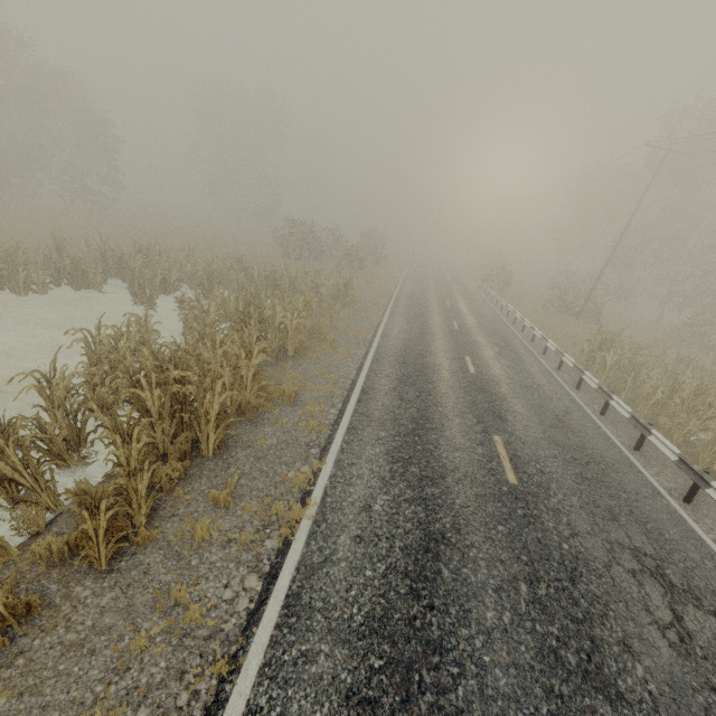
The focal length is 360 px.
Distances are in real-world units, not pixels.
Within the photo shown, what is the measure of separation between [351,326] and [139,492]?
40.0ft

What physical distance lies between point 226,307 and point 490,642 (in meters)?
13.3

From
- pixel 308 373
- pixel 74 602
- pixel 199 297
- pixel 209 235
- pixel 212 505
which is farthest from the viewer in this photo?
pixel 209 235

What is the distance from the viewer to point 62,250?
15836 millimetres

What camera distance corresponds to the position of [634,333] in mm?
25766

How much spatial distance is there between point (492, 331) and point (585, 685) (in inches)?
651

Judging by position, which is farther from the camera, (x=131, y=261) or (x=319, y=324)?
(x=131, y=261)

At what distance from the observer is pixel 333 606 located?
4.37 m

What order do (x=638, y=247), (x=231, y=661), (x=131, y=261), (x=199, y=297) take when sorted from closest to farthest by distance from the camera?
(x=231, y=661), (x=199, y=297), (x=131, y=261), (x=638, y=247)

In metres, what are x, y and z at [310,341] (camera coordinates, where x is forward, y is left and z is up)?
(13.41, 1.78, 0.61)

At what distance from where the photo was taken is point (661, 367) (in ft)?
56.7

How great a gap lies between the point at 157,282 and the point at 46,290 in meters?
3.86

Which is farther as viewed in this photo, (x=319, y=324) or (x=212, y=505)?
(x=319, y=324)

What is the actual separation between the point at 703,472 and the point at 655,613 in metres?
4.14

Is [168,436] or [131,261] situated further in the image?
[131,261]

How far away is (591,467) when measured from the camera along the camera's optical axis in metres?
8.26

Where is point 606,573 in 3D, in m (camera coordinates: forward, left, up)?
(5.46, -3.80, -3.29)

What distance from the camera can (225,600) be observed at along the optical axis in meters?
4.41

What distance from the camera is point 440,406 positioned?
383 inches

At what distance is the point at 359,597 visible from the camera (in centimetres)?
451

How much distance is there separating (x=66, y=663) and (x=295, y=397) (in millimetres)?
6149

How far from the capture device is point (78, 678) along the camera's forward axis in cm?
351
